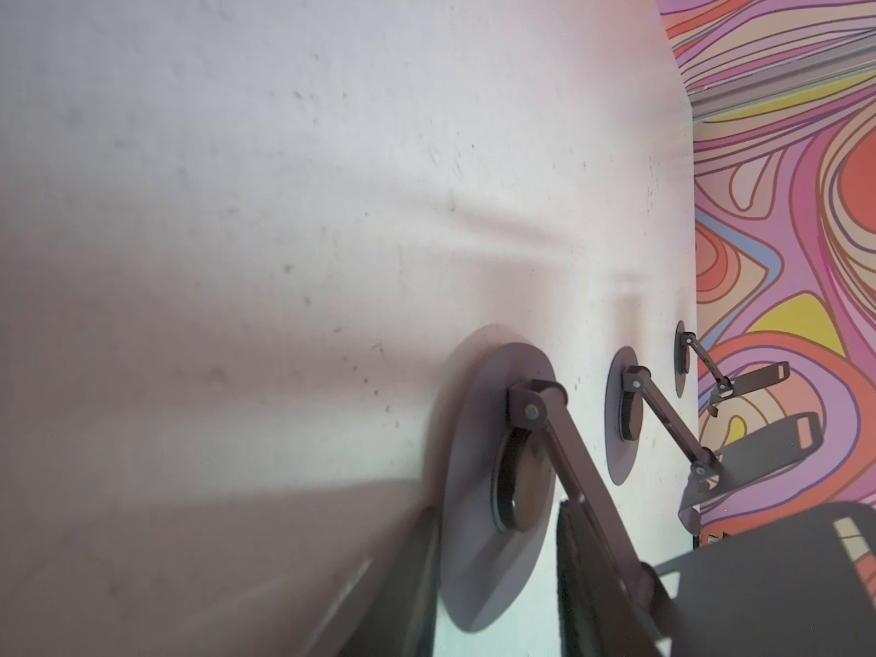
Compared with the fingertips, the disc near [488, 557] sits off to the side by 0.1 cm right.
Judging by the wrist camera, the tool tip reaches alignment with the disc near [488, 557] by moving down.
Counting only the direction the gripper points, the disc near [488, 557] is ahead of the jaw tips by 0.9 cm.
